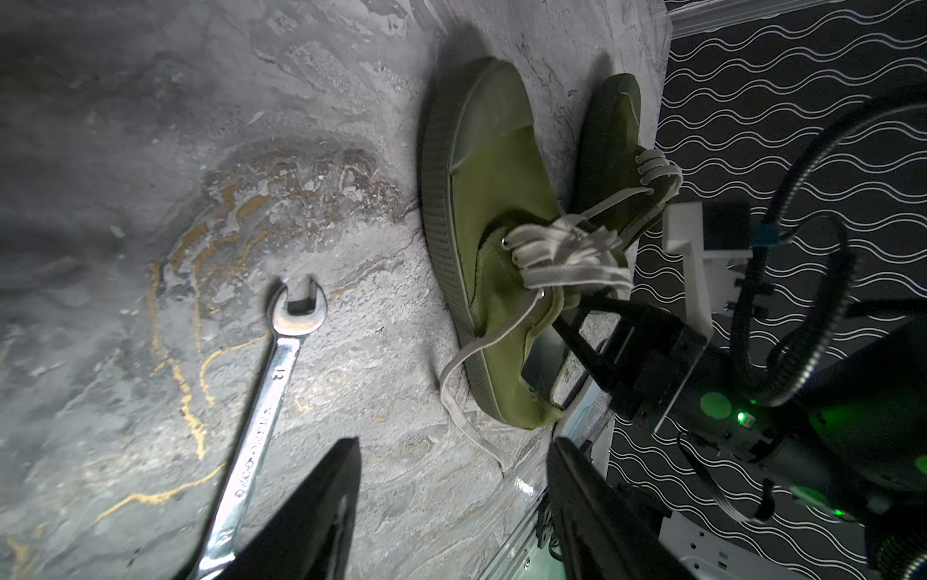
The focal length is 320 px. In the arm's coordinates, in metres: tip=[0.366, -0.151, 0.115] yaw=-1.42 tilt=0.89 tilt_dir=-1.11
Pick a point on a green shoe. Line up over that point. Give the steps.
Green shoe: pixel (616, 166)
Spot straight below the gripper: (300, 353)
Gap right in the image ≈ 0.315 m
Gap up in the image ≈ 0.098 m
Image right, in the arm's axes = (cos(yaw), sin(yaw)) = (cos(-1.42), sin(-1.42)) = (0.150, -0.989)
Image up, in the arm's axes = (-sin(yaw), cos(yaw)) = (0.989, 0.150)
Move = gap right × image right + gap up × image up = 0.315 × (0.150, -0.989) + 0.098 × (0.989, 0.150) = (0.144, -0.297) m
Goal = tip + move = (0.366, -0.151) + (0.144, -0.297) = (0.510, -0.448) m
Length of the move = √(0.144² + (-0.297)²) = 0.330 m
Lined up before moving (within 0.02 m)? 0.330 ≥ 0.02, so no
